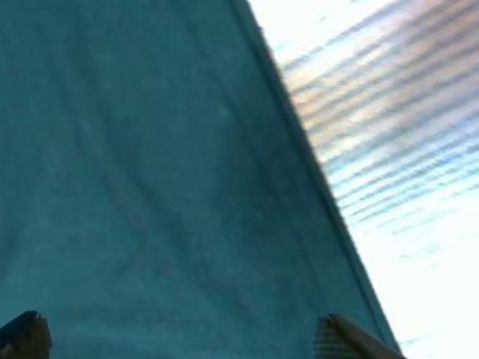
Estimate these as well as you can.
Camera view: the cloth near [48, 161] left or right of the gripper?
Answer: left
Tell me how much farther the gripper must advance to line up with the cloth. Report lengths in centimetres. Leave out the unit.
Answer: 13.0
